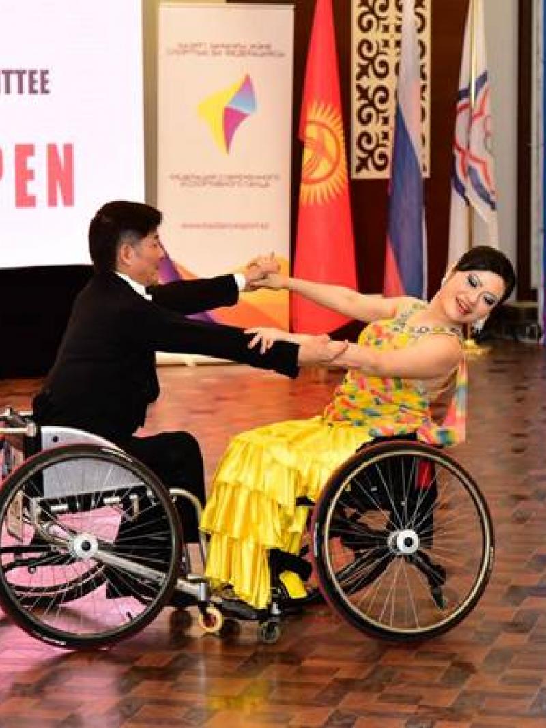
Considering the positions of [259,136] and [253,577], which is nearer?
[253,577]

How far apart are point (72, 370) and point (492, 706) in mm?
1509

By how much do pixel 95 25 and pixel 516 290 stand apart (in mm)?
4048

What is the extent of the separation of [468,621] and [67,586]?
1.02m

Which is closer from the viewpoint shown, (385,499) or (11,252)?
(385,499)

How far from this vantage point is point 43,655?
7.17 meters

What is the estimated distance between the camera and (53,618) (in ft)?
25.2

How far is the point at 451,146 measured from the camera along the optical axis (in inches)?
707

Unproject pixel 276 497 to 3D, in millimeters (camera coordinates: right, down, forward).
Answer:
(7, 314, 7160)

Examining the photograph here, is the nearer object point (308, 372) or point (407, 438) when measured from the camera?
point (407, 438)

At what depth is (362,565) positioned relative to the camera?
7.19 metres

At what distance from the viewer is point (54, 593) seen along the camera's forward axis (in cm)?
761

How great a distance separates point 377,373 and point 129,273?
73 cm

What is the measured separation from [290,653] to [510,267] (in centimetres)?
115

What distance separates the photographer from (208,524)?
7.39 metres

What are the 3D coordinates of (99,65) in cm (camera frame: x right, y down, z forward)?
(-89, -153, 1557)

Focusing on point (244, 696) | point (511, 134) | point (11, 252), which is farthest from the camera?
point (511, 134)

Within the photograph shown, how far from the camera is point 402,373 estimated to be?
7.19 meters

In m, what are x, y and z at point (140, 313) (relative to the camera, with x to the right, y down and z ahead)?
(-0.31, -0.12, 7.21)

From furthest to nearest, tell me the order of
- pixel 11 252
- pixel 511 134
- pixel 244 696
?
pixel 511 134 → pixel 11 252 → pixel 244 696

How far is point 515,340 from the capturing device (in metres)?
17.9

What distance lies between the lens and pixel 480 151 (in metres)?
17.2

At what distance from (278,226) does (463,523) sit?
744 cm
